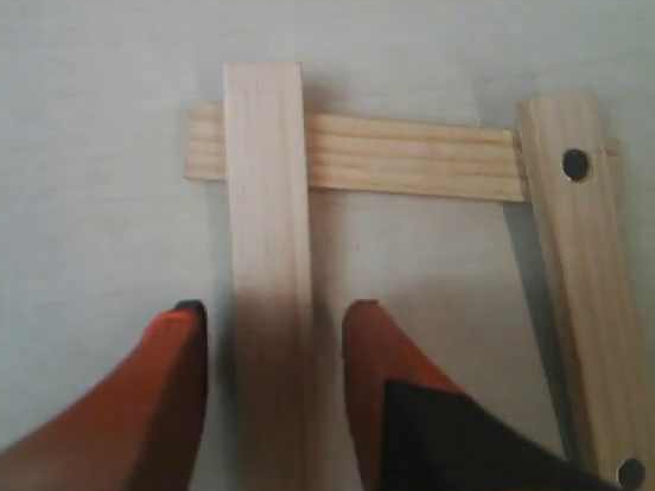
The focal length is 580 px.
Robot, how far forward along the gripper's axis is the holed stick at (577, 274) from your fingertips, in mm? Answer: 22 millimeters
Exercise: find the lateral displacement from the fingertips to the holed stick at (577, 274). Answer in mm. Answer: 70 millimeters right
